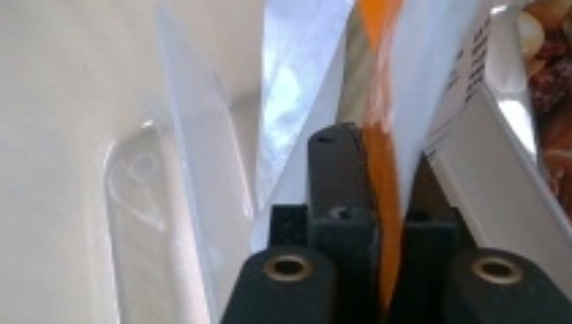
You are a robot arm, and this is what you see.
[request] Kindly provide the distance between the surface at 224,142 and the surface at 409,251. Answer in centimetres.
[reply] My estimate is 16.0 cm.
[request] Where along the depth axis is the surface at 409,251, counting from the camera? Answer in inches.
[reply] Somewhere near 3.0 in.
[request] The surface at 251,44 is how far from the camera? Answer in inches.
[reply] Somewhere near 8.5 in.
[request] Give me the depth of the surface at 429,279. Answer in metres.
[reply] Roughly 0.077 m.
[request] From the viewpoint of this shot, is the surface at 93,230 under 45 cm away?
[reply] yes
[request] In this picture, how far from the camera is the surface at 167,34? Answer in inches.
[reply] Close to 7.7 in.
